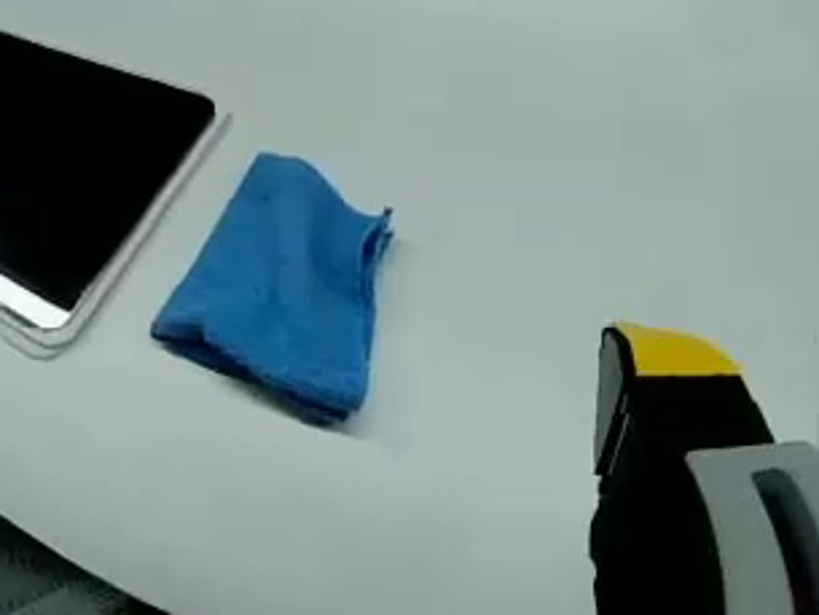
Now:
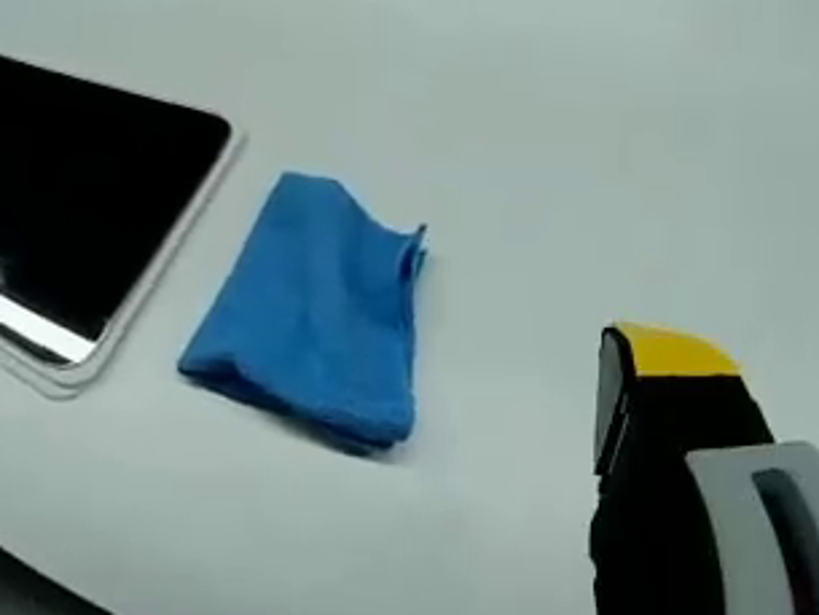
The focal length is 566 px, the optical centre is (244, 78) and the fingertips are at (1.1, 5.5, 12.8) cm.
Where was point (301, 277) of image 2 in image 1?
[270, 252]
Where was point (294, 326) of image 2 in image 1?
[262, 298]
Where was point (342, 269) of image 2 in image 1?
[309, 247]
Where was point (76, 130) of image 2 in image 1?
[69, 106]
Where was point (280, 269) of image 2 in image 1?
[251, 245]
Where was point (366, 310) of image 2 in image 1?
[330, 285]
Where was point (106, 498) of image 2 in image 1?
[77, 454]
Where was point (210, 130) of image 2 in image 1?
[195, 109]
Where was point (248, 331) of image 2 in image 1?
[218, 301]
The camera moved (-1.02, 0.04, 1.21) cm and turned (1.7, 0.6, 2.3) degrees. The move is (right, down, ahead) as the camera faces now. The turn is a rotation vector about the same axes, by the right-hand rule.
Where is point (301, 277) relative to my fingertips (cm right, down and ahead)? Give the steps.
Match in image 1: (270, 252)
Lens distortion: small
With the camera's turn undone = (270, 252) rotated by (-1.7, -0.6, -2.3) degrees = (272, 269)
Parallax in x = 272 - 301 = -29 px
Pixels from centre = 272 - 244 = 28 px
Depth = (focal length * move right - pixels from centre * move ahead) / parallax = (566 * (-1.02) - 28 * 1.21) / (-29) = (-577.32 - 33.88) / (-29) = -611.2 / (-29) = 21.1 cm
Right of the camera ~ 2.2 cm
Down from the camera ~ 7.8 cm
Offset = (right, down, depth) - fingertips = (2.2, 7.8, 21.1) - (1.1, 5.5, 12.8) = (1.1, 2.3, 8.3) cm
Between the fingers? no
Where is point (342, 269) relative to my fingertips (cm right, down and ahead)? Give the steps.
Match in image 1: (309, 247)
Lens distortion: small
With the camera's turn undone = (309, 247) rotated by (-1.7, -0.6, -2.3) degrees = (311, 263)
Parallax in x = 311 - 342 = -31 px
Pixels from centre = 311 - 244 = 67 px
Depth = (focal length * move right - pixels from centre * move ahead) / parallax = (566 * (-1.02) - 67 * 1.21) / (-31) = (-577.32 - 81.07) / (-31) = -658.39 / (-31) = 21.2 cm
Right of the camera ~ 3.9 cm
Down from the camera ~ 7.6 cm
Offset = (right, down, depth) - fingertips = (3.9, 7.6, 21.2) - (1.1, 5.5, 12.8) = (2.8, 2.1, 8.4) cm
Between the fingers? no
